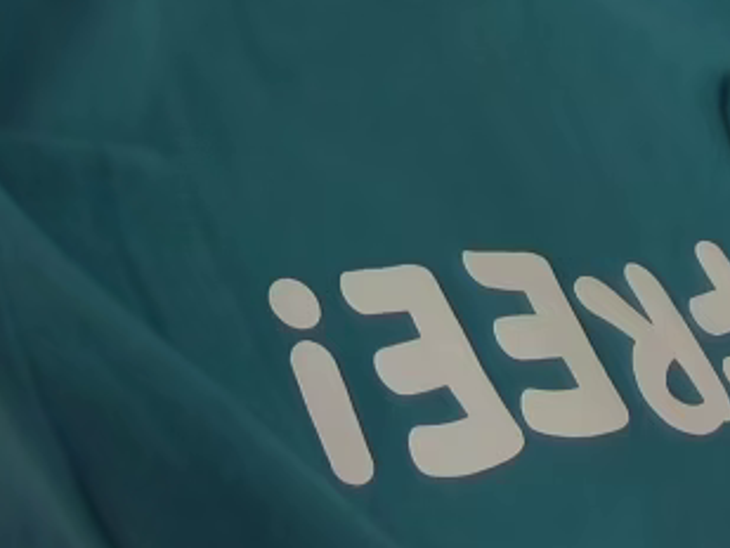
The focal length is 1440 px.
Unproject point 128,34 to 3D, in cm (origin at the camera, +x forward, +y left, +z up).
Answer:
(34.1, 5.6, 5.7)

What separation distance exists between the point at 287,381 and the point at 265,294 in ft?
0.074

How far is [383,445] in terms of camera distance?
12.22 inches

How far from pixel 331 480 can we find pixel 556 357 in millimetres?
84

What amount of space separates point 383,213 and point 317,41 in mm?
56

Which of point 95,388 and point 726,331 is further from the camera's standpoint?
point 726,331

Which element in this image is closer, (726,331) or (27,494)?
(27,494)

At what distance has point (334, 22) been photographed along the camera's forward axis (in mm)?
387

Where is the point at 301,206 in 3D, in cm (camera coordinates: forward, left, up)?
(33.9, 1.5, 1.6)

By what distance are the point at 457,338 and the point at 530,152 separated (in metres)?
0.080

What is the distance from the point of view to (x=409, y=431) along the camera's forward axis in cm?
31.6

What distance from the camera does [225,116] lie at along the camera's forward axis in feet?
1.126

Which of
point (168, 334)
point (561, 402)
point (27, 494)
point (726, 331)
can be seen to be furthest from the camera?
point (726, 331)

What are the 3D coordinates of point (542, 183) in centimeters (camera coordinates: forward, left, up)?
(39.5, -4.8, 2.5)

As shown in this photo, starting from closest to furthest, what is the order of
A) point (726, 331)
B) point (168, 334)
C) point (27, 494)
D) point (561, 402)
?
point (27, 494) < point (168, 334) < point (561, 402) < point (726, 331)

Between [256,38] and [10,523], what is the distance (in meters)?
0.162

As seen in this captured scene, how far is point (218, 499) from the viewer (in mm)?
254

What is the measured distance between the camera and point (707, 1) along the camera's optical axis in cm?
49.9

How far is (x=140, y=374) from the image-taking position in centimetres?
25.8

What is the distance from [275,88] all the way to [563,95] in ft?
0.338

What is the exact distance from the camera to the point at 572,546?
1.060 ft

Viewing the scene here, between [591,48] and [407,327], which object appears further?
[591,48]

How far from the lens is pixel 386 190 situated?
0.359 meters
